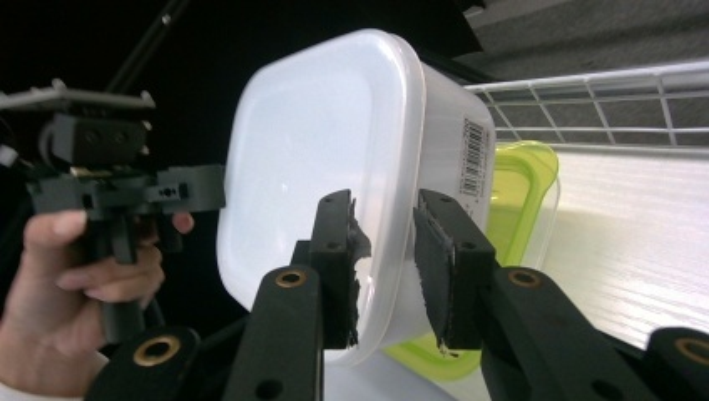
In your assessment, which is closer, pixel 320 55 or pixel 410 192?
pixel 410 192

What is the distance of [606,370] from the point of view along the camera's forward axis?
47mm

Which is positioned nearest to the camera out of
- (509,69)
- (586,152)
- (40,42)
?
(586,152)

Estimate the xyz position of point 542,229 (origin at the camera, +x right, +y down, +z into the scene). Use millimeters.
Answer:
(97, 15, 186)

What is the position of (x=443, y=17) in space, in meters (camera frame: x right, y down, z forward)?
(0.377, -0.764, 1.512)

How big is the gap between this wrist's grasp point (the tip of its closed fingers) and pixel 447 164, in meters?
0.027

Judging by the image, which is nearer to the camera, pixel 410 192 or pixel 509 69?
pixel 410 192

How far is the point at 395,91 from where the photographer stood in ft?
0.319

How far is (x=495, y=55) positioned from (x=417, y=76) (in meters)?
1.623

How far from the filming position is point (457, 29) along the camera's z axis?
1565mm

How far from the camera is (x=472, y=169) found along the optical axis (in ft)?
0.424

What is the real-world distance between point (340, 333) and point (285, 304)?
18mm

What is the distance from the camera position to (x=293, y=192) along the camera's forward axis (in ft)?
0.523

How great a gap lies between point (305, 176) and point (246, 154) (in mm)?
60

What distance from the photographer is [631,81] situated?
0.496 ft

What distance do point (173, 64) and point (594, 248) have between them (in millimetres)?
1164

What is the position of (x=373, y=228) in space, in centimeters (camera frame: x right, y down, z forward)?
(0.5, 0.8, 9.8)

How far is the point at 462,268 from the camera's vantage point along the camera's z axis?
7.0 centimetres

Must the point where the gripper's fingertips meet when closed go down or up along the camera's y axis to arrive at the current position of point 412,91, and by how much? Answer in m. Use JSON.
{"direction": "up", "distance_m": 0.035}

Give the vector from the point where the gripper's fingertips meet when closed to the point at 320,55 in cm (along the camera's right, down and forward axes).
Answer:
(-2.1, -6.0, 2.3)

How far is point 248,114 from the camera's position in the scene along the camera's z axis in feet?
0.632

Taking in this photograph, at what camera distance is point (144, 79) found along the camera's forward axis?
3.365ft

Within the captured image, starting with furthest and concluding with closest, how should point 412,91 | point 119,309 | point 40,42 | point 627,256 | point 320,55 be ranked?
point 40,42
point 119,309
point 627,256
point 320,55
point 412,91

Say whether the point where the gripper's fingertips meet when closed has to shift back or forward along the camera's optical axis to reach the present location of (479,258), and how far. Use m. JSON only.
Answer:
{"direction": "back", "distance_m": 0.043}

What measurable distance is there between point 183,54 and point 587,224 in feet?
3.794

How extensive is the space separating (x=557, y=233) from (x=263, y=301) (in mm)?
178

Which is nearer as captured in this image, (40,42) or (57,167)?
(57,167)
